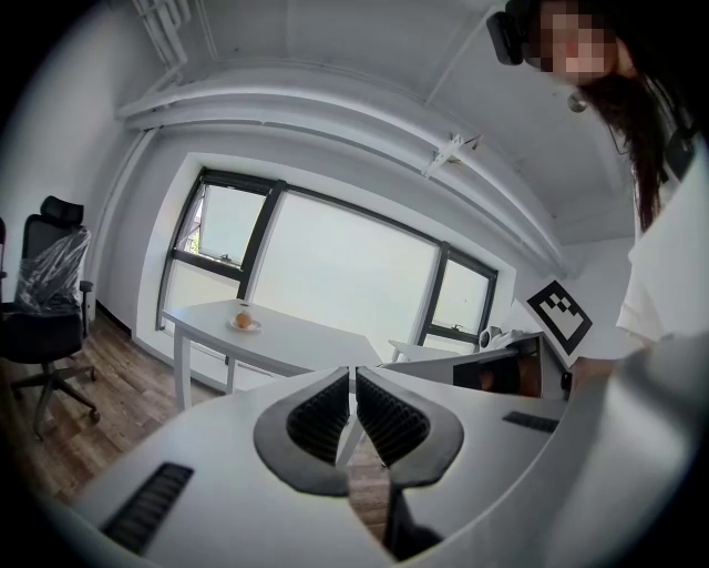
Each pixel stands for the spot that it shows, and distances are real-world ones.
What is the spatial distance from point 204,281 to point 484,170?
235.9 centimetres

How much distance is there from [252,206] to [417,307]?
1.895 meters

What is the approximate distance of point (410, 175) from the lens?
1149mm

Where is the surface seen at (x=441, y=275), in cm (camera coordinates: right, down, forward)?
(85.7, -8.3, 155.1)

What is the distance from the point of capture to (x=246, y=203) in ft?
4.437

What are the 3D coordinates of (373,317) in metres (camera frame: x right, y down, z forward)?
(0.172, 0.315, 1.523)

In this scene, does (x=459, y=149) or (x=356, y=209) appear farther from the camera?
(x=356, y=209)

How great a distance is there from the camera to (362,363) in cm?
63.7

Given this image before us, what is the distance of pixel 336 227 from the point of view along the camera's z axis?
145.2 centimetres

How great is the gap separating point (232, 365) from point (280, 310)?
593 mm

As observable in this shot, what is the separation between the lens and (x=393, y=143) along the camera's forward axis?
2.835 ft

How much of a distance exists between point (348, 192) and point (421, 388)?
1413 millimetres

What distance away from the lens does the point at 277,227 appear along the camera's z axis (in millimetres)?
1356

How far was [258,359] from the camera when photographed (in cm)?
45.5

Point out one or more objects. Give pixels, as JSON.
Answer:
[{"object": "big window", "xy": [331, 276]}]

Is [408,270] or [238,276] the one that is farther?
[408,270]

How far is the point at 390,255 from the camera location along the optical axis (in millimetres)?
1547

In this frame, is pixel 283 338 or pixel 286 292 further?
pixel 286 292
